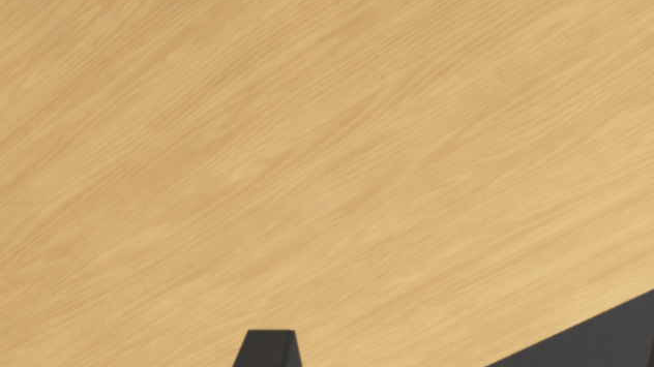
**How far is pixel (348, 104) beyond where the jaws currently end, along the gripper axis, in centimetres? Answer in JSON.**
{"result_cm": 30}

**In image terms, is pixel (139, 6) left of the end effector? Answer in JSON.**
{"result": true}

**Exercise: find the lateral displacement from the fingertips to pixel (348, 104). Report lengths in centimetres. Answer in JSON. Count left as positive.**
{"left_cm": 7}

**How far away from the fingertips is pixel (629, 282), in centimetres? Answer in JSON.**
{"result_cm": 43}

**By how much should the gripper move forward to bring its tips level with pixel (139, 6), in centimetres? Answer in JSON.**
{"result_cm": 30}

